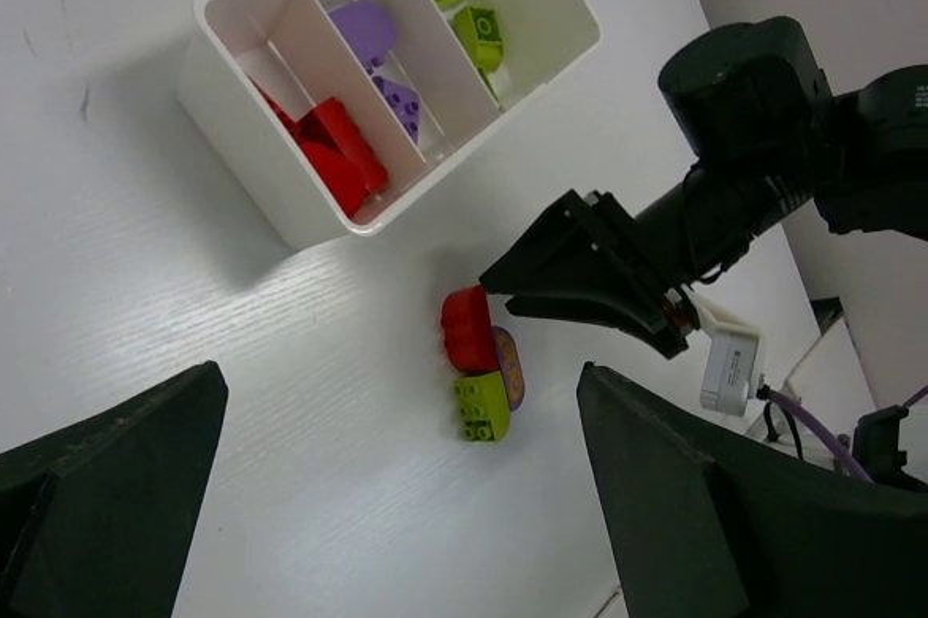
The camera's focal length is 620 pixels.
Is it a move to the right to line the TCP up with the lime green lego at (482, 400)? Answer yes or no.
yes
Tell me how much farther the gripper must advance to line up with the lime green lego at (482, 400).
About 14.6 centimeters, forward only.
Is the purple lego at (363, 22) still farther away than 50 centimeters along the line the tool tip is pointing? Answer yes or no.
no
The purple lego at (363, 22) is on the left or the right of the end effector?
Looks like left.
